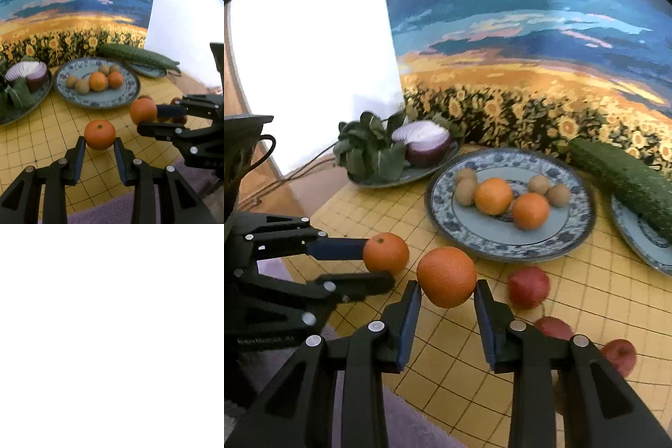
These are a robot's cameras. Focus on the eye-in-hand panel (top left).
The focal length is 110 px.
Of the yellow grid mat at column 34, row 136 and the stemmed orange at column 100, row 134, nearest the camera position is the stemmed orange.
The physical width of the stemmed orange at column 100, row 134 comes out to 3.3 cm.
